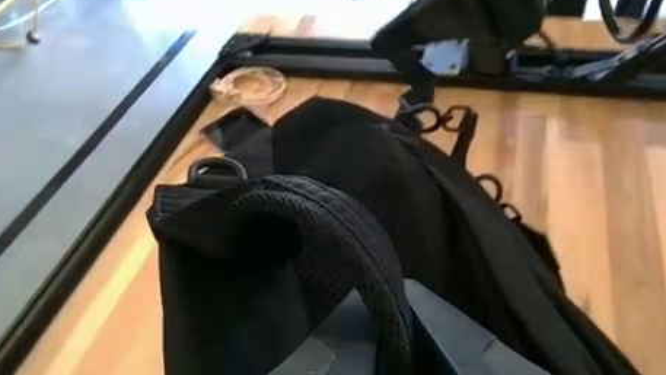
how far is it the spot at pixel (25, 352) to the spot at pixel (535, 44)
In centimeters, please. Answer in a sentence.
The spot at pixel (25, 352) and the spot at pixel (535, 44) sit about 68.7 cm from each other.
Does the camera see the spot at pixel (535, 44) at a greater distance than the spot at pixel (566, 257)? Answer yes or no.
yes
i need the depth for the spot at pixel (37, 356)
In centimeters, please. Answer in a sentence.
Seen from the camera, the spot at pixel (37, 356) lies at a depth of 43.1 cm.
